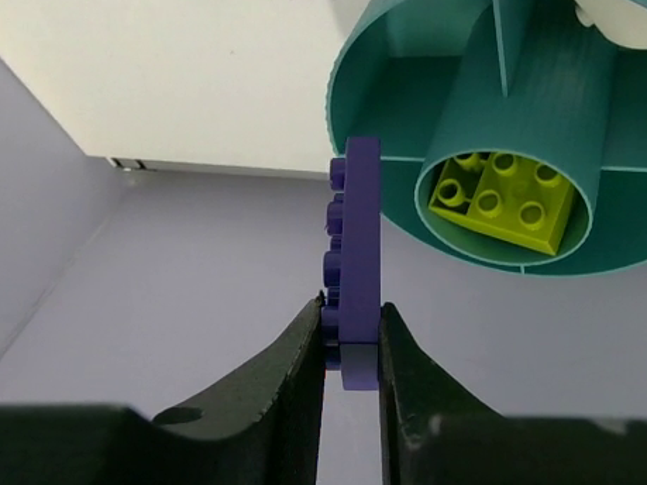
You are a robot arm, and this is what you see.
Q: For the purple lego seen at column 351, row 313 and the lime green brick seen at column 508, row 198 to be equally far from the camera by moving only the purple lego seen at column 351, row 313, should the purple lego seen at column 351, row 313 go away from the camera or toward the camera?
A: away from the camera
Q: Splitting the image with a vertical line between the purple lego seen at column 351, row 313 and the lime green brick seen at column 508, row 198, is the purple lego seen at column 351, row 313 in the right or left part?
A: left
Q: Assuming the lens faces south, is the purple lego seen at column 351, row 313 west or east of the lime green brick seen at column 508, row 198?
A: east
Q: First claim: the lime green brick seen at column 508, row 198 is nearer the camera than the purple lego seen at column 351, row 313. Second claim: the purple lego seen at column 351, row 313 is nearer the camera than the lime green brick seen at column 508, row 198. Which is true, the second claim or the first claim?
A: the second claim
